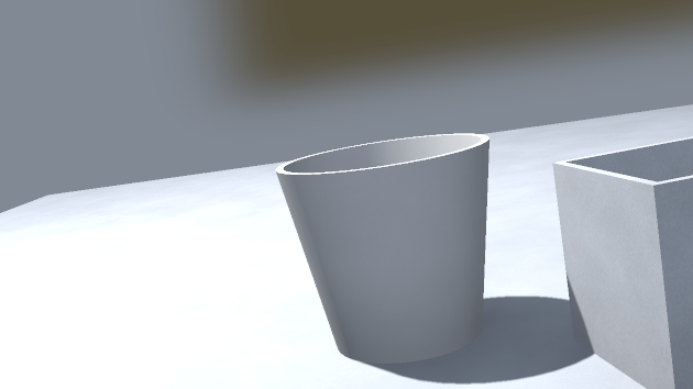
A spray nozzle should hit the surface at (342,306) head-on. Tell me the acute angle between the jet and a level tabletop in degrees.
10°.
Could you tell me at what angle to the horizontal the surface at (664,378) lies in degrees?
90°.
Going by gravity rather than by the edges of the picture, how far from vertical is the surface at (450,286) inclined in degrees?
10°.
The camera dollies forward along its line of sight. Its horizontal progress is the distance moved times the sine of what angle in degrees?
81°.
